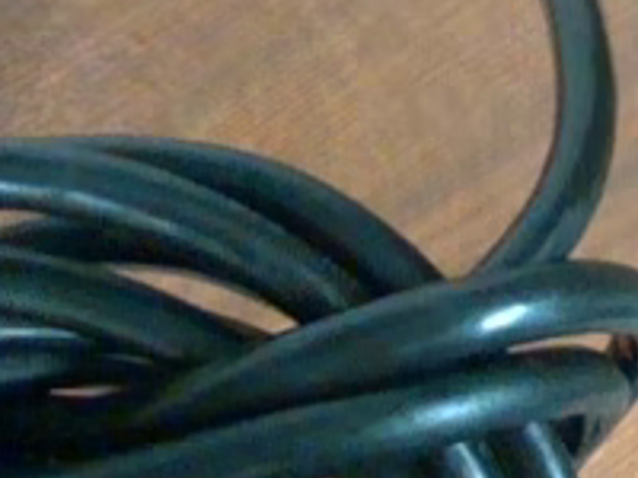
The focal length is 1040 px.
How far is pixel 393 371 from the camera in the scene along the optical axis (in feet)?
0.241

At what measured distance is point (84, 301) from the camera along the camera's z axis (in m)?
0.080

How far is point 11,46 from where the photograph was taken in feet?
0.810

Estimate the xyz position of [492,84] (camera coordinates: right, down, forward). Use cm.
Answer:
(3.9, -3.5, 23.3)

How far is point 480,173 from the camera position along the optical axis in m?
0.228

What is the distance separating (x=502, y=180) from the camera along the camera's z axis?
0.227 m

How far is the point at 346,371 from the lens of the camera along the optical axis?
0.074m

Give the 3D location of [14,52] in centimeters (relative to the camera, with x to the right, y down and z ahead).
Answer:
(-6.3, -4.0, 24.6)

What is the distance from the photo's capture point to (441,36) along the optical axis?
0.779 ft

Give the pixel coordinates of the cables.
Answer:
(20, 352)

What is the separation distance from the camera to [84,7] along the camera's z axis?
0.813ft

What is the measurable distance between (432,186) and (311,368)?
15.6cm
